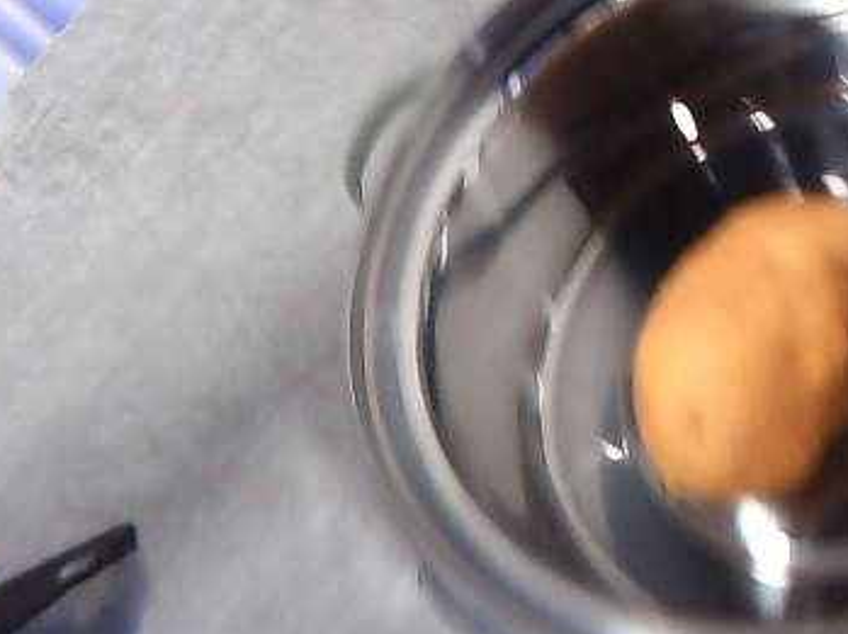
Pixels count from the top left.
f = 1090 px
In this image, the orange-brown potato sits on the gripper's right.
